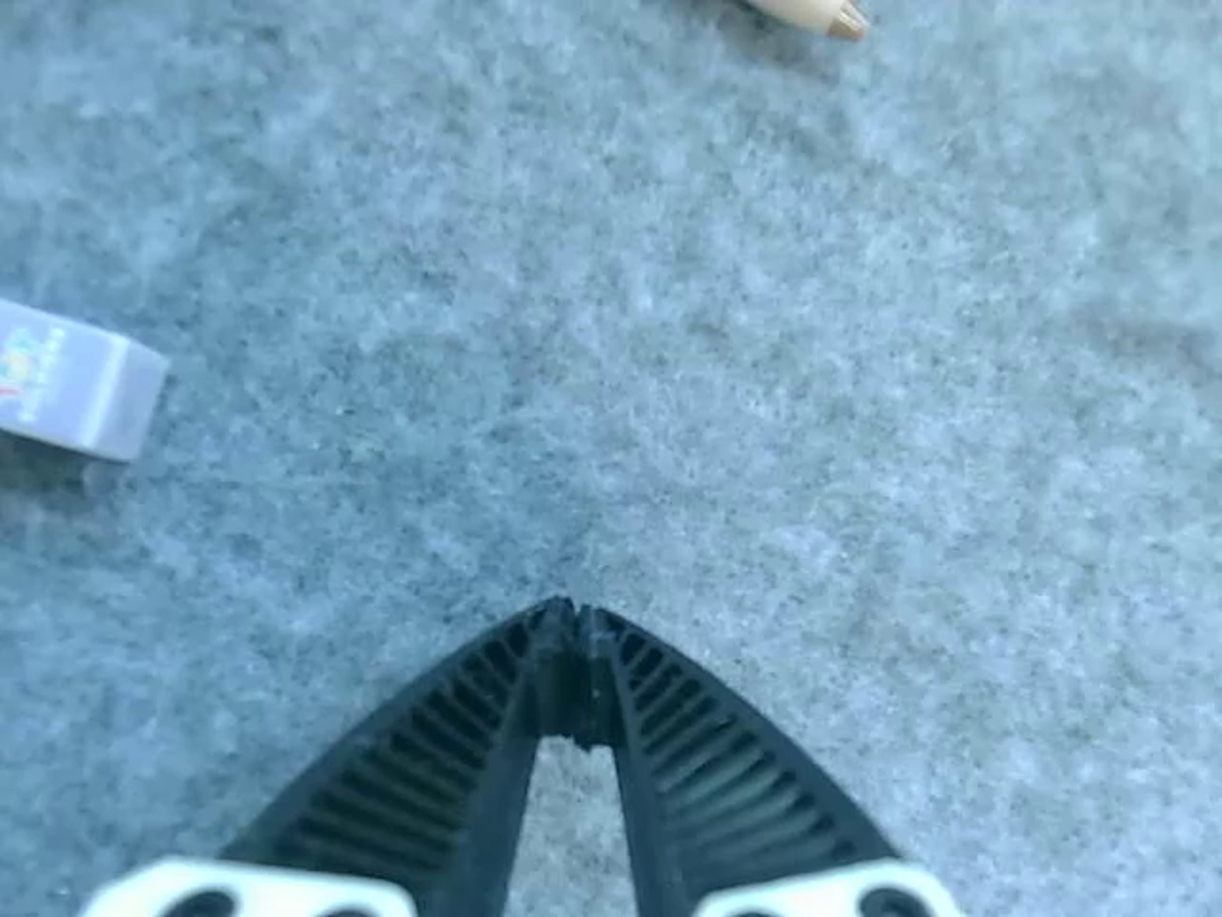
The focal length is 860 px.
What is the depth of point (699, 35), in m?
0.15
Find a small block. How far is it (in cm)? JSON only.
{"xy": [75, 379], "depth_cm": 11.0}
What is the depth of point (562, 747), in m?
0.13
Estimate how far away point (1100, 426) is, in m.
0.15
